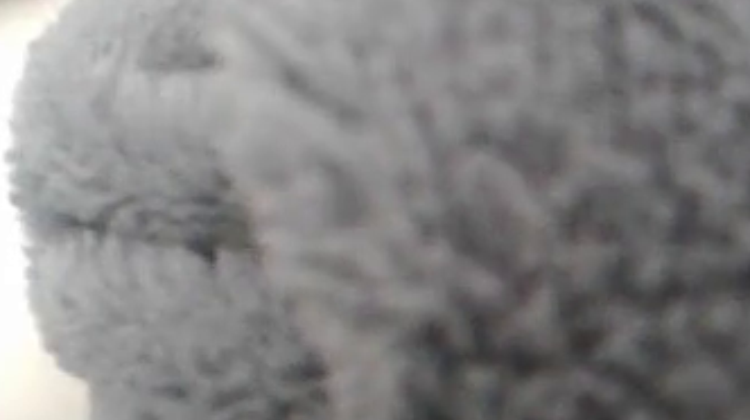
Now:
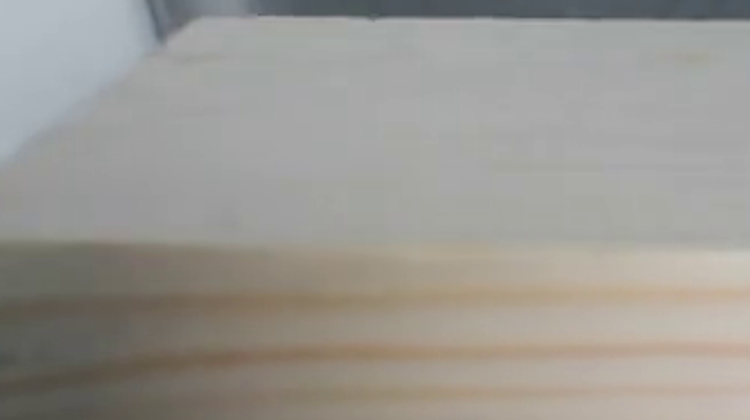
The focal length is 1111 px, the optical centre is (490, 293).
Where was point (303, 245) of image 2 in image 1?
out of view
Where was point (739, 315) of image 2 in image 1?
out of view
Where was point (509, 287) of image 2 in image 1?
out of view
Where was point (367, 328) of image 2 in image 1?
out of view
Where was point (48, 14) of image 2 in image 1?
out of view
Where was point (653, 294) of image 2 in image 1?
out of view
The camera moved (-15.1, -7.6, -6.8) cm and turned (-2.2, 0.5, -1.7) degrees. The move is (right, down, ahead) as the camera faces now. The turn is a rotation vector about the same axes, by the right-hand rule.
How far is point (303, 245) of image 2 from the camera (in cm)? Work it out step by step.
Match in image 1: out of view, so can't triangulate
Estimated depth ≈ 6.1 cm
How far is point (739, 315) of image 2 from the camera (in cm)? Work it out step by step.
Match in image 1: out of view, so can't triangulate
Estimated depth ≈ 6.3 cm
